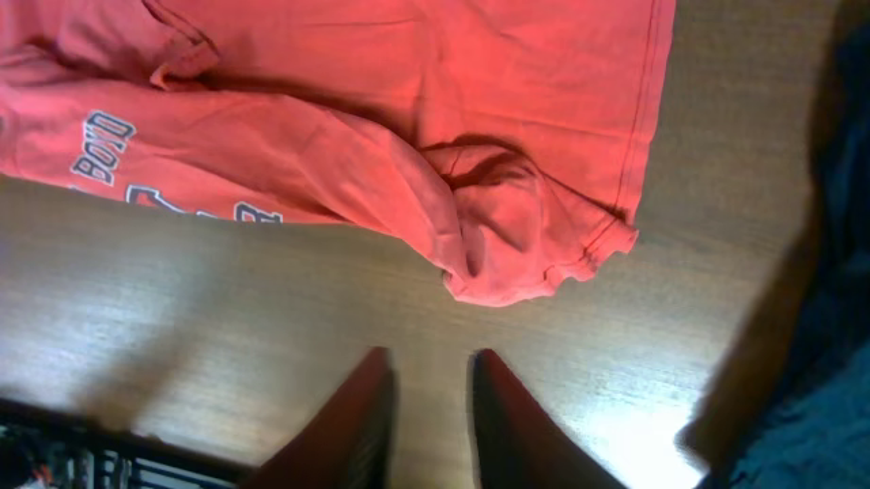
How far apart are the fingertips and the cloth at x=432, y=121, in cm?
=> 32.8 cm
